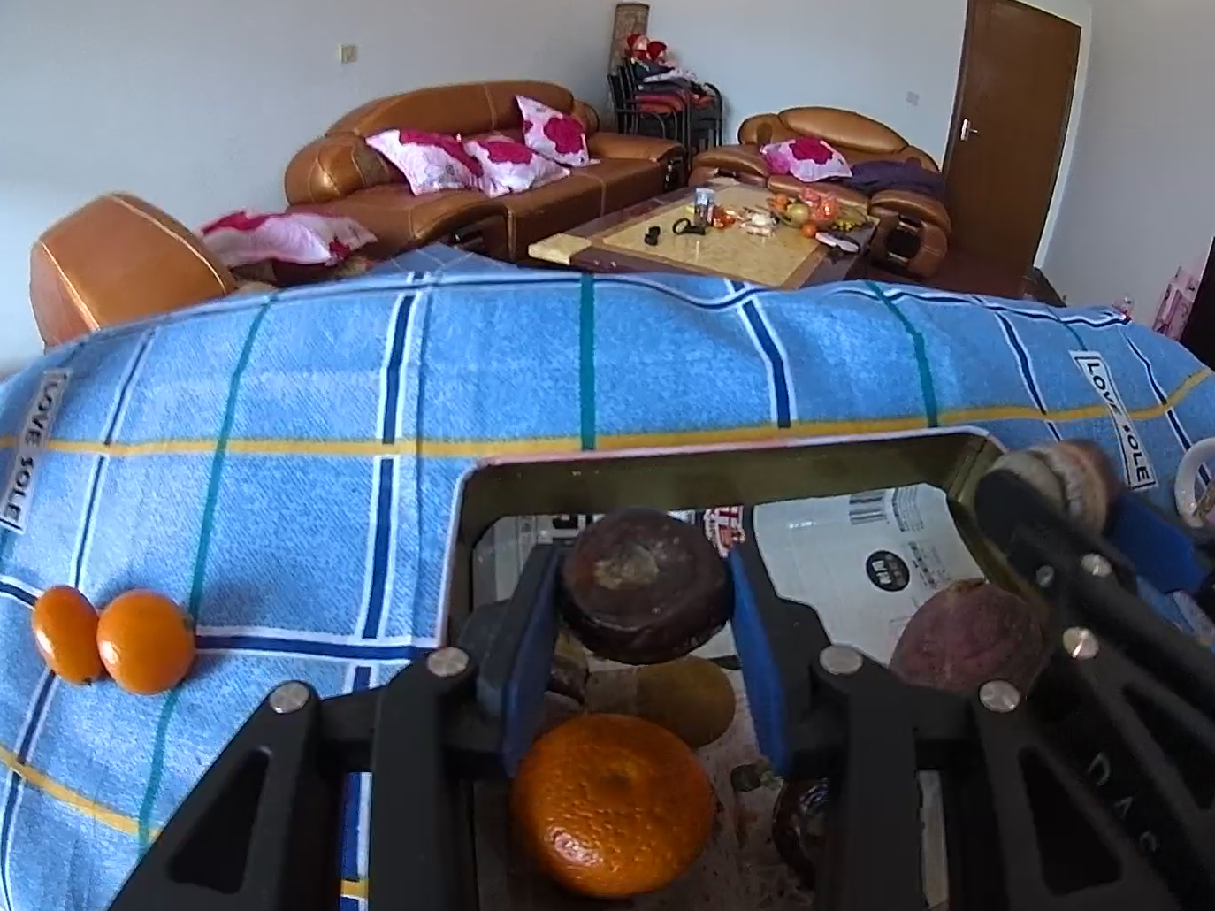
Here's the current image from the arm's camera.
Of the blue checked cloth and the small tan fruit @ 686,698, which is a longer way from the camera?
The blue checked cloth.
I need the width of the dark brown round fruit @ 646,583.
Around 3.5 cm.
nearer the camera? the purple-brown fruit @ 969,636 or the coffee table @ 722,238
The purple-brown fruit.
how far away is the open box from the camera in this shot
Around 18.3 cm.
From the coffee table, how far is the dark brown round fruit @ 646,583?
Around 151.9 cm.
